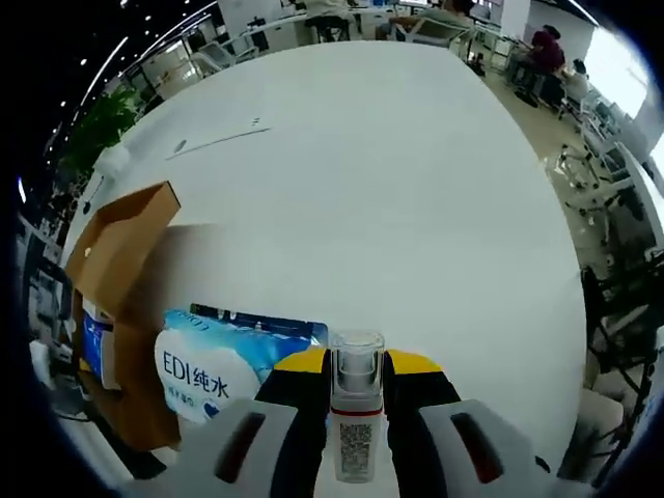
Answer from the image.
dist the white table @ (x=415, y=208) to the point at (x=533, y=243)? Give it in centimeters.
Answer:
In the real scene, the white table @ (x=415, y=208) and the point at (x=533, y=243) are separated by 15.9cm, point to point.
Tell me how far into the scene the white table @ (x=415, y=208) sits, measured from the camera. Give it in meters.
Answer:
The white table @ (x=415, y=208) lies at roughly 0.223m from the camera.
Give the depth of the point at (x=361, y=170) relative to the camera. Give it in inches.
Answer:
From the lens, the point at (x=361, y=170) is about 9.7in away.
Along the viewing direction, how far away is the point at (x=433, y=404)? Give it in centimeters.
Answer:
The distance between the lens and the point at (x=433, y=404) is 6.0cm.
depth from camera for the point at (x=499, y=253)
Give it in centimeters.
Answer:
The point at (x=499, y=253) lies at roughly 19.6cm from the camera.
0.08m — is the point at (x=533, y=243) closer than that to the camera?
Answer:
No.
